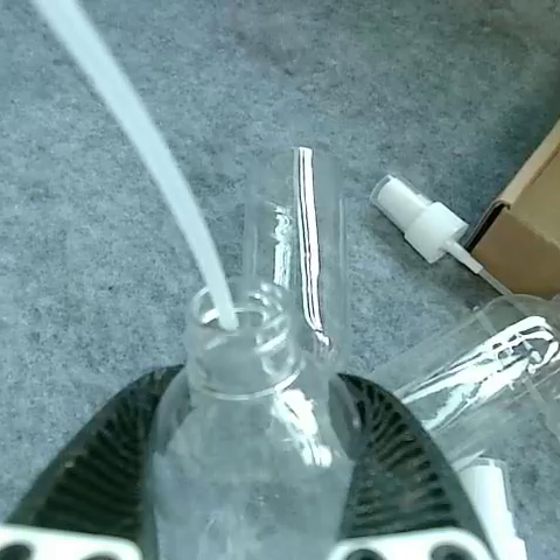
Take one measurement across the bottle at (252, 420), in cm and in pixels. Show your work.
True size ≈ 4.0 cm
Opposite edges: (155, 420), (359, 420)
Apparent size = 359 − 155 = 204 px
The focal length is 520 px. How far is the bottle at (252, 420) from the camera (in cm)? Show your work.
Distance = focal length × true size / apparent size = 520 × 4.0 / 204 = 10.2 cm
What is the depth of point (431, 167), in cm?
26.6
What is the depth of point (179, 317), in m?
0.217
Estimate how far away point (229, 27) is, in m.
0.306
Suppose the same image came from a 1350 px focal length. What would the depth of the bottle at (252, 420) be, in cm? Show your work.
Distance = focal length × true size / apparent size = 1350 × 4.0 / 204 = 26.5 cm
